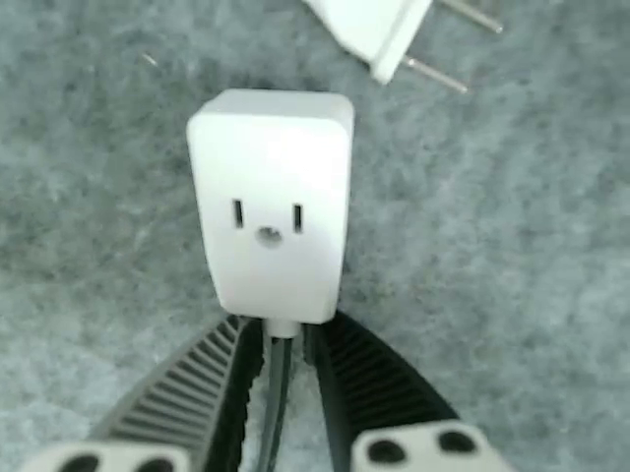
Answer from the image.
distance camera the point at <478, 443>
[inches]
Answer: Depth: 2.9 inches.
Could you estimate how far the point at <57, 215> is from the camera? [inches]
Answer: About 4.9 inches from the camera.
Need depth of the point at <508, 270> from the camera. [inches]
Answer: I'd estimate 4.9 inches.
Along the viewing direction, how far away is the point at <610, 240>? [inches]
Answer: The camera is 4.7 inches from the point at <610, 240>.
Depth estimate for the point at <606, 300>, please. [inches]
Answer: It's roughly 4.9 inches from the lens.
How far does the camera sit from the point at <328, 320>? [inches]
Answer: Roughly 4.2 inches.
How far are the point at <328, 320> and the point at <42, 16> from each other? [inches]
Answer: It comes to 4.0 inches.
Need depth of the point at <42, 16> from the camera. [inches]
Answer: 4.2 inches or so.
